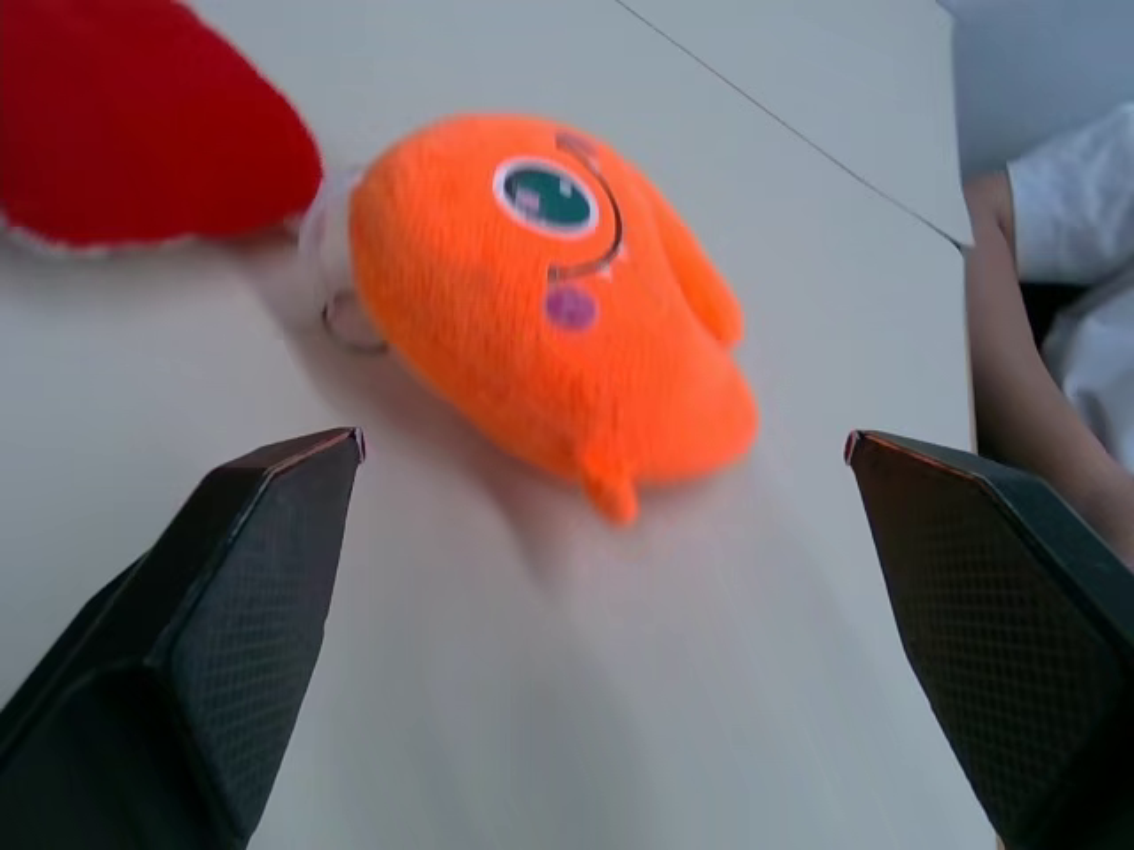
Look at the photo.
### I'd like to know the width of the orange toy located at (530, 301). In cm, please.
~10.2 centimetres

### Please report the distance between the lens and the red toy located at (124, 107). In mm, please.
~141 millimetres

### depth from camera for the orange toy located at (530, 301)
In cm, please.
~13.7 centimetres

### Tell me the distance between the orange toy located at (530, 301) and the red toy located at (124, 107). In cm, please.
~9.2 centimetres

